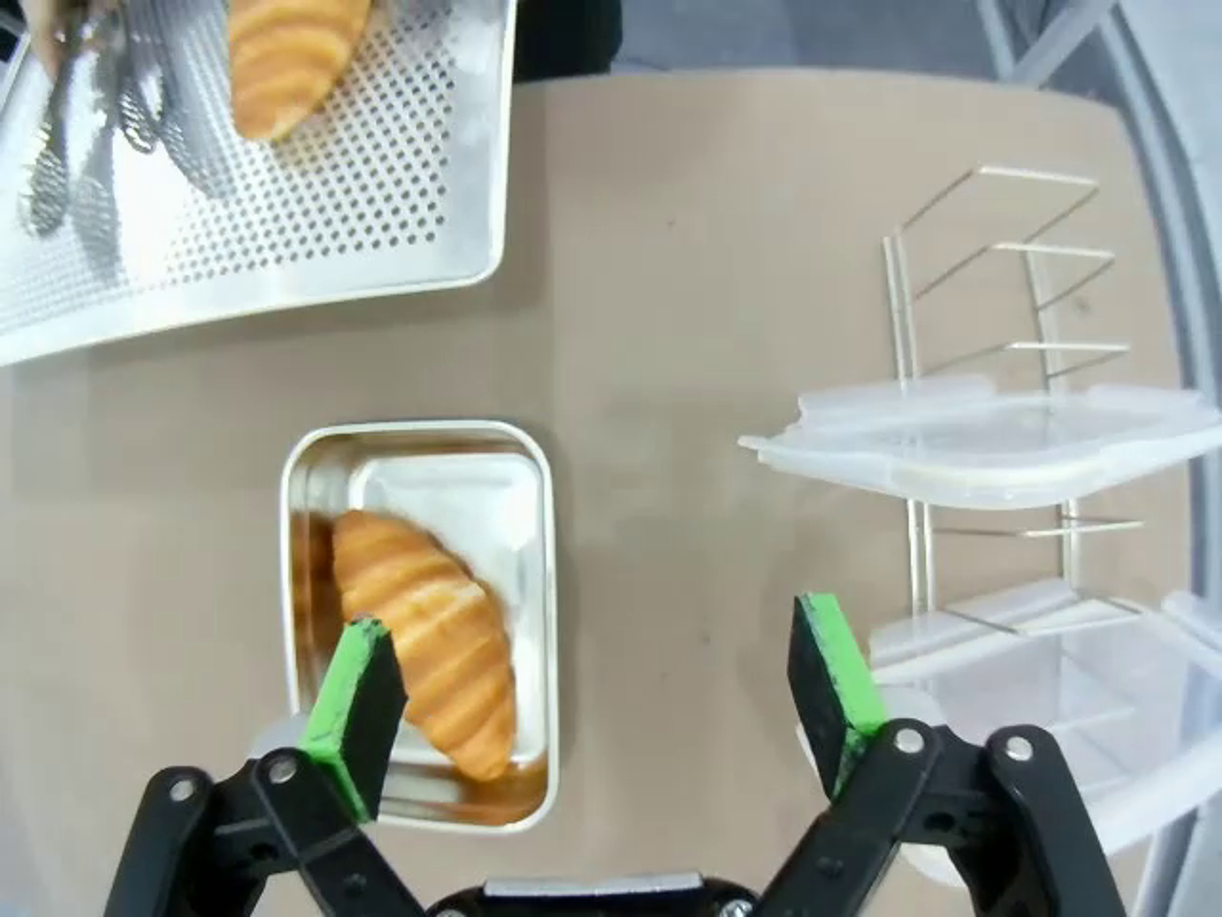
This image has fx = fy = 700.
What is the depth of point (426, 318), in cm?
34.9
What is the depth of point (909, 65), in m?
1.197
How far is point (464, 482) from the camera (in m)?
0.344
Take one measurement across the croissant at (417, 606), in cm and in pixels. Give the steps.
Physical span ≈ 14.1 cm
Endpoints: (354, 510), (511, 748)
Apparent span = √((511 − 354)² + (748 − 510)²) = 285 px
